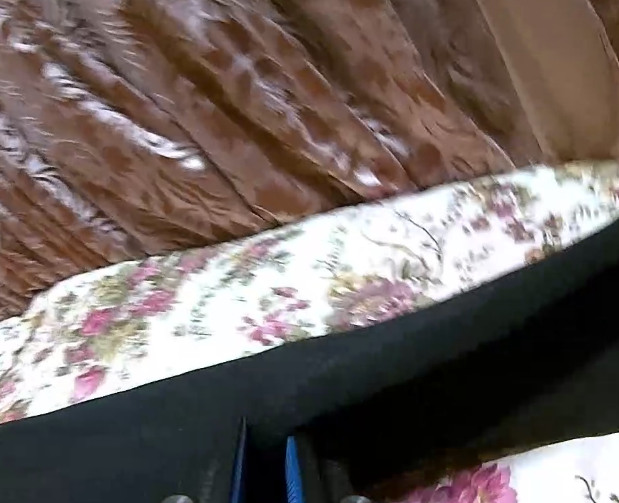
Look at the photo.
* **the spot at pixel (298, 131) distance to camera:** 42.9 cm
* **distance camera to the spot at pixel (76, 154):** 46.8 cm
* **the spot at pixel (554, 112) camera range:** 31.8 cm
